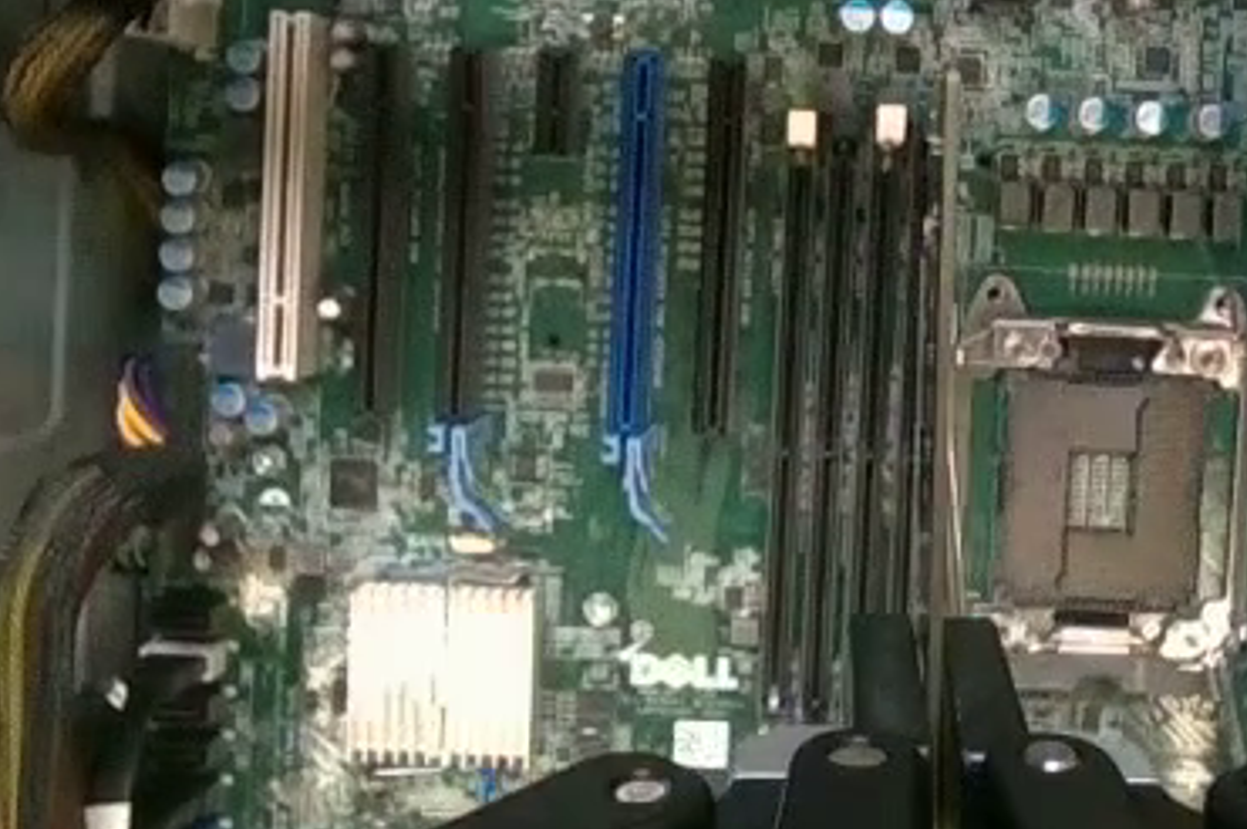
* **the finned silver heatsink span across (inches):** 1.8
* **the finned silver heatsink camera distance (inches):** 12.7
